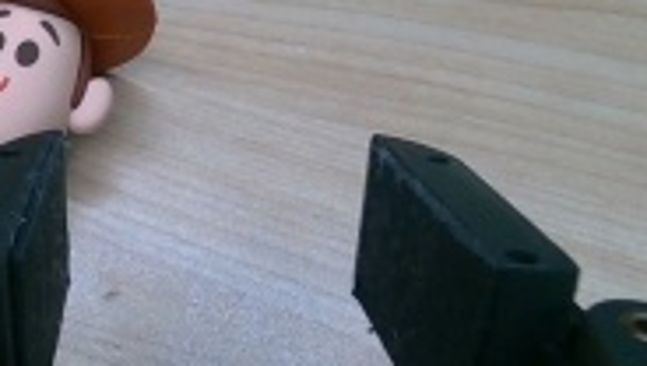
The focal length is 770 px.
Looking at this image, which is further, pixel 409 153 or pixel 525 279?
pixel 409 153

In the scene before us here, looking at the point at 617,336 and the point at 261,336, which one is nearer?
the point at 617,336

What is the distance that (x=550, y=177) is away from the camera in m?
0.166

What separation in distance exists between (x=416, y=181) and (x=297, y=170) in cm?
6.5

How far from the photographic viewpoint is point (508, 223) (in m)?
0.083

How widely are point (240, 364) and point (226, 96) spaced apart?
58 mm

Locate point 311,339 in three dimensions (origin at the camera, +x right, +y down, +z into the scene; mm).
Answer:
(-3, 27, 134)

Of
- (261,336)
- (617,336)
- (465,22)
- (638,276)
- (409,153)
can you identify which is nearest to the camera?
(617,336)

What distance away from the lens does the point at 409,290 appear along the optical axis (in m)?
0.091

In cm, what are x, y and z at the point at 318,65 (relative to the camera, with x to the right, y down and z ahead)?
(-0.2, -2.6, 17.0)

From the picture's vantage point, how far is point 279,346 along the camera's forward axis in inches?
5.21

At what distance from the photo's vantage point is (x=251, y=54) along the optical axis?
0.552 feet

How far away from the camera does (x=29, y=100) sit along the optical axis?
0.122 meters

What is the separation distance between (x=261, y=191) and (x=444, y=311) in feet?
0.233

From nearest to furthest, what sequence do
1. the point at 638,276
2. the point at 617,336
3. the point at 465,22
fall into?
the point at 617,336 → the point at 638,276 → the point at 465,22

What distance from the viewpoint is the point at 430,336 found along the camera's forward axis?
0.284 ft

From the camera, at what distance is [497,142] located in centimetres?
16.8

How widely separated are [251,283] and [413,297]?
0.053 meters

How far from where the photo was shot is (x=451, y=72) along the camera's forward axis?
0.177 metres

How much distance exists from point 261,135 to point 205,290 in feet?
0.121

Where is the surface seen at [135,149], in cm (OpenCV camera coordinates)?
(-3.7, -0.7, 14.8)

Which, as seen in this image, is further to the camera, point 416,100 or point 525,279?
point 416,100
